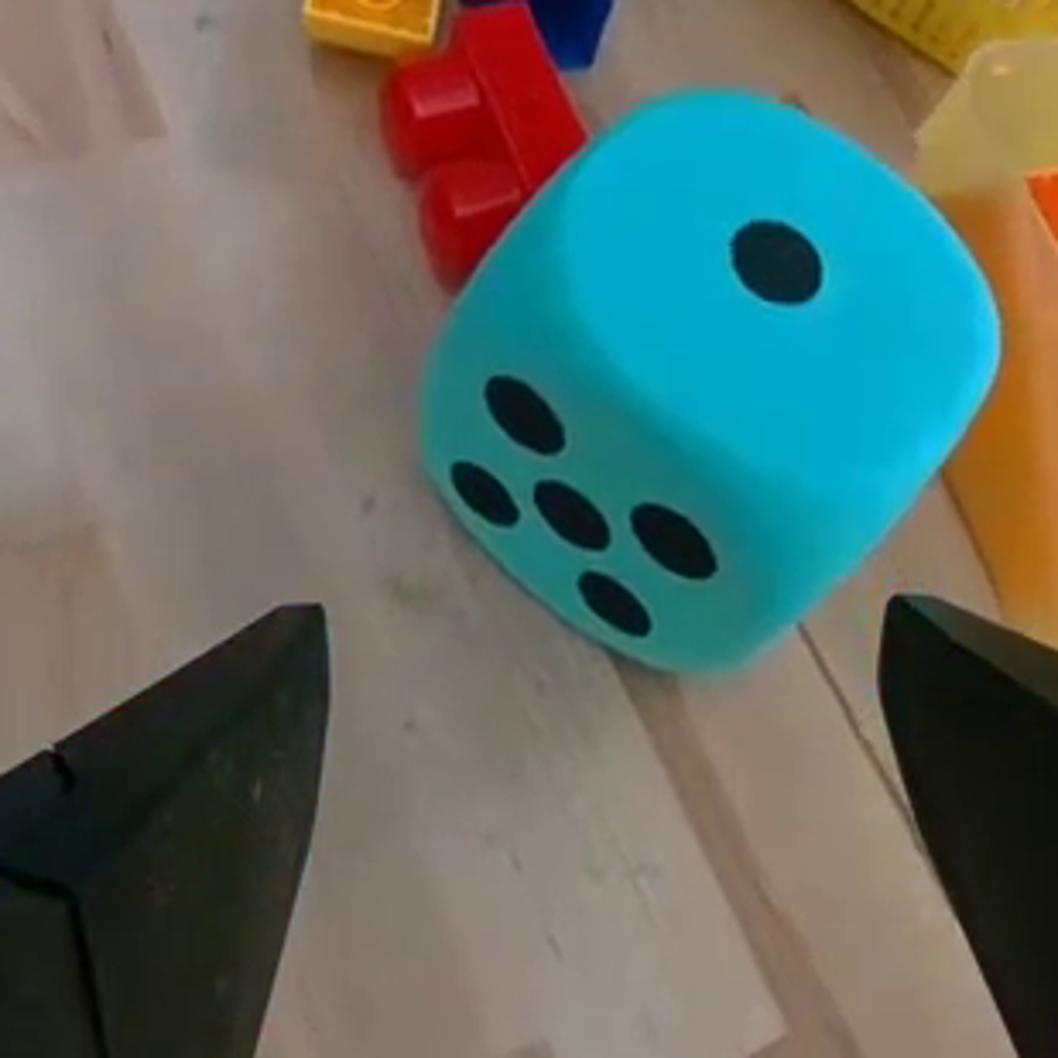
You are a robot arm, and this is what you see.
camera frame is x right, y down, z forward. where is the teal die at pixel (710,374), in m?
=> (0.028, -0.016, 0.173)
